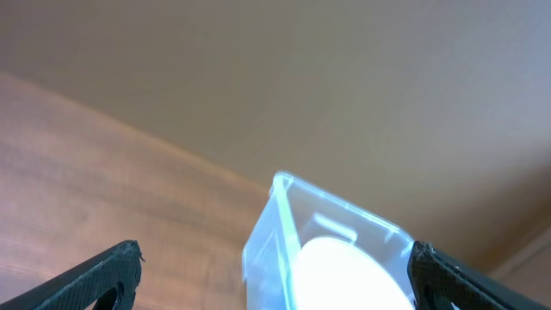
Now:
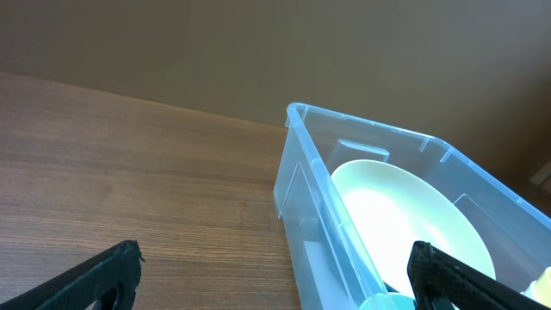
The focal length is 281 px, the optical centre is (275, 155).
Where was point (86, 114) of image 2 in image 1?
[80, 135]
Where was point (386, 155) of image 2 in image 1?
[354, 237]
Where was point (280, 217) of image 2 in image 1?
[244, 279]
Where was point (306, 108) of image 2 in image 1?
[291, 180]
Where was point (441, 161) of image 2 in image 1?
[402, 252]
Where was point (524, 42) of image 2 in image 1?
[483, 158]
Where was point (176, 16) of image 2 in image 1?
[191, 68]
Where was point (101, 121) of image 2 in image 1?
[92, 145]
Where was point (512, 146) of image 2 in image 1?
[468, 247]
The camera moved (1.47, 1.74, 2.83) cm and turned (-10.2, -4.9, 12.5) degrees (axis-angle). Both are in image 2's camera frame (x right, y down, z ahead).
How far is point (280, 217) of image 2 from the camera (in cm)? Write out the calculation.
Same point in image 1: (244, 279)
Lens distortion: small
Corrected for the turn = (244, 279) rotated by (10.2, 4.9, -12.5) degrees = (290, 224)
Shift in x = 290 − 280 = 10 px
Pixels from centre = 290 − 275 = 15 px
Depth = (focal length × move right − pixels from centre × move ahead) / shift = (281 × 1.47 − 15 × 2.83) / 10 = (413.07 − 42.45) / 10 = 370.62 / 10 = 37.1 cm
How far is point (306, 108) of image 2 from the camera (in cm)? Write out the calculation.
Same point in image 1: (291, 180)
Lens distortion: small
Corrected for the turn = (291, 180) rotated by (10.2, 4.9, -12.5) degrees = (315, 123)
Shift in y = 123 − 108 = 15 px
Pixels from centre = 123 − 155 = -32 px
Depth = (focal length × move down − pixels from centre × move ahead) / shift = (281 × 1.74 − (-32) × 2.83) / 15 = (488.94 − (-90.56)) / 15 = 579.5 / 15 = 38.6 cm
